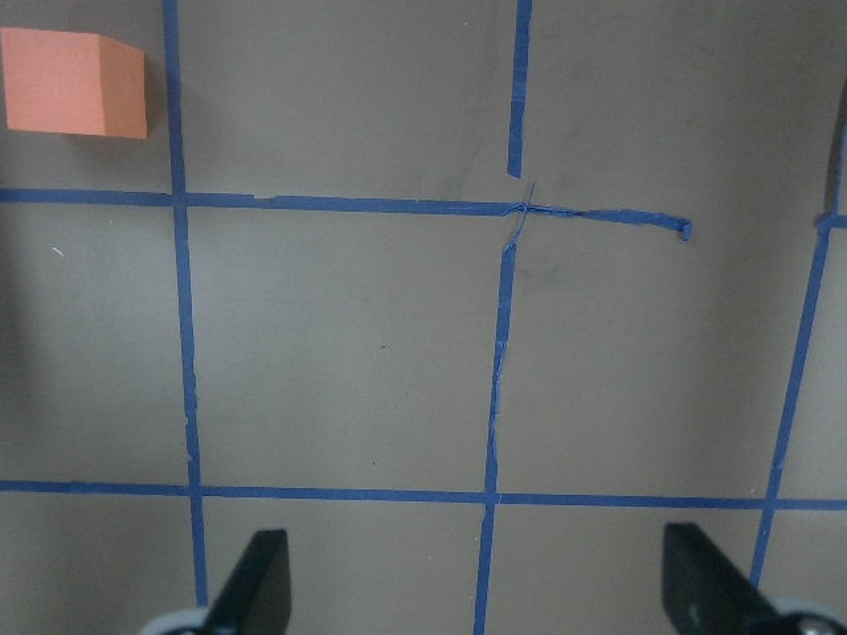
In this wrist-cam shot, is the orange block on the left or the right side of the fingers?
Left
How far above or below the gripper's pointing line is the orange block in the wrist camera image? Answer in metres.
Up: 0.179 meters
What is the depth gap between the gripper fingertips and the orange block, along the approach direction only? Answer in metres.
0.230 meters
